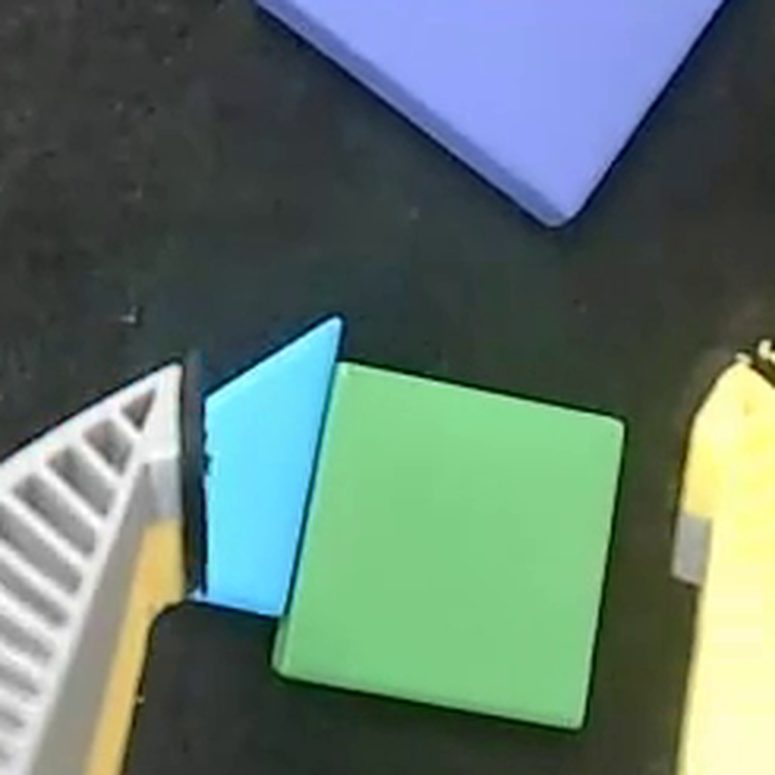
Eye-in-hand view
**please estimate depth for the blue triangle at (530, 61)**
Close to 6.7 in.

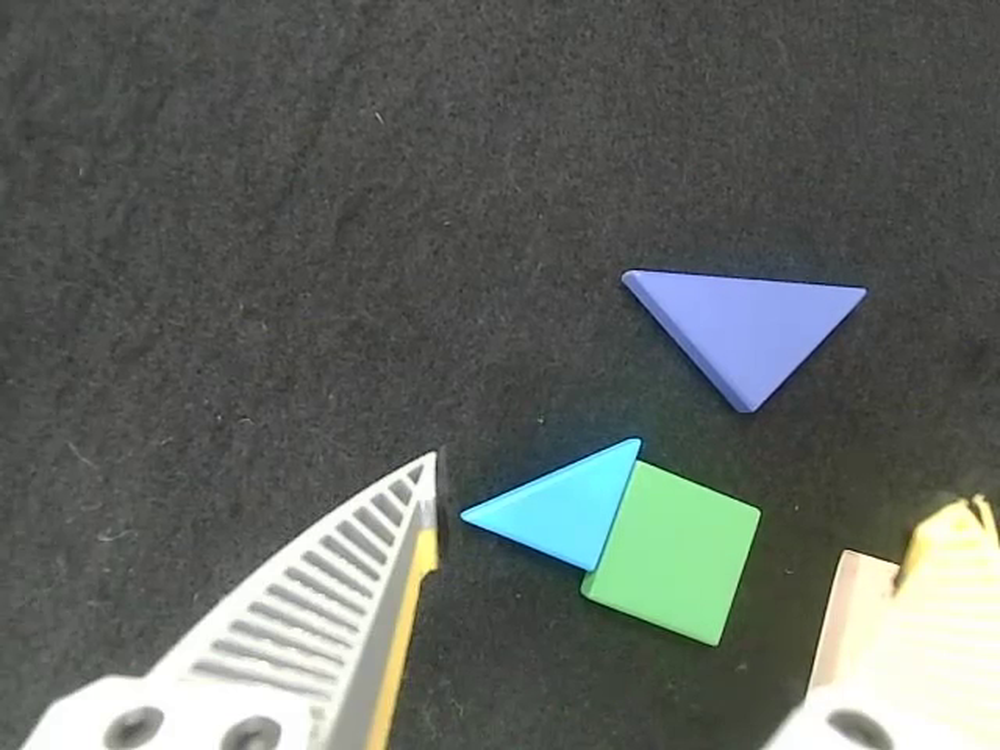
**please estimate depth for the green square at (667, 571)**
Close to 6.6 in.

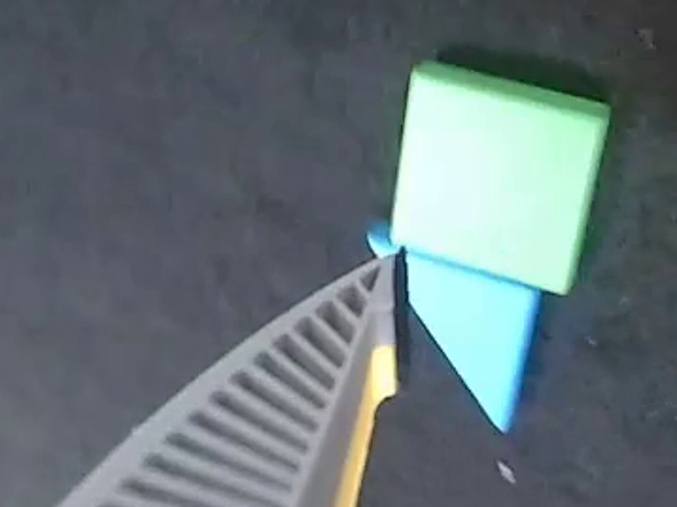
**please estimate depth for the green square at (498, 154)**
Close to 6.1 in.

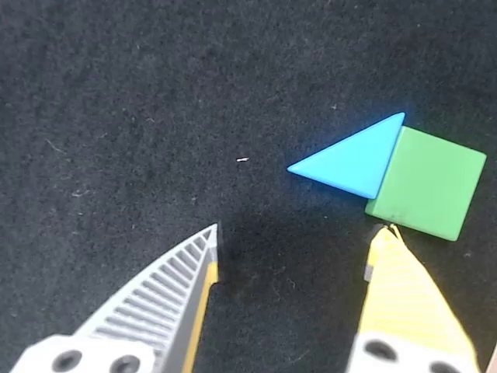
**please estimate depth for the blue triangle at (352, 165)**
Close to 5.0 in.

